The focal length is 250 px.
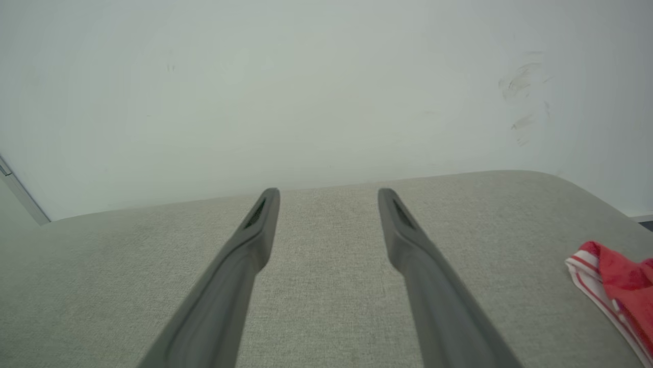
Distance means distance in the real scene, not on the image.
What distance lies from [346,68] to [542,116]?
0.448 meters

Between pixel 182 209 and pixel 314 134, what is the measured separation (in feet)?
1.052

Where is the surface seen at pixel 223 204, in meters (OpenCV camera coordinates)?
(-0.189, 0.043, 0.465)

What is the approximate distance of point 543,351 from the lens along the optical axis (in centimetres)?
17.3

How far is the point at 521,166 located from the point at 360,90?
435 mm

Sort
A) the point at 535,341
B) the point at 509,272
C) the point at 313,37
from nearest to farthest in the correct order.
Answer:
1. the point at 535,341
2. the point at 509,272
3. the point at 313,37

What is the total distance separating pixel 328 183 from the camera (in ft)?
2.124

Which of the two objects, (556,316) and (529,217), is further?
(529,217)

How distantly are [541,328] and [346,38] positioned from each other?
52.5 cm

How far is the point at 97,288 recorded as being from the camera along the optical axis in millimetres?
297

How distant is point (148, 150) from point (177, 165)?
8.3cm

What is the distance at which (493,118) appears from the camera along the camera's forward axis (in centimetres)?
54.7

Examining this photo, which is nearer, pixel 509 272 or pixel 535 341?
pixel 535 341

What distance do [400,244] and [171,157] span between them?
713 mm

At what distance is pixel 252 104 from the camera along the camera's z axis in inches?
22.43

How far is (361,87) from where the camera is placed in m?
0.538

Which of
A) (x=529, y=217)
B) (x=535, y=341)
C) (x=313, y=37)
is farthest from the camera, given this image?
(x=313, y=37)

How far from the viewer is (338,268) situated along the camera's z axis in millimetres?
270

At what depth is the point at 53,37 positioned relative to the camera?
0.532 metres

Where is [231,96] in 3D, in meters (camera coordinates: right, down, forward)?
(-0.213, -0.193, 0.565)

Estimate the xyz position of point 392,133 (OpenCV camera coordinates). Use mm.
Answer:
(157, -111, 580)

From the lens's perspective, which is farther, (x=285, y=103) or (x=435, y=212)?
(x=285, y=103)

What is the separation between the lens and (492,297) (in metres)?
0.215
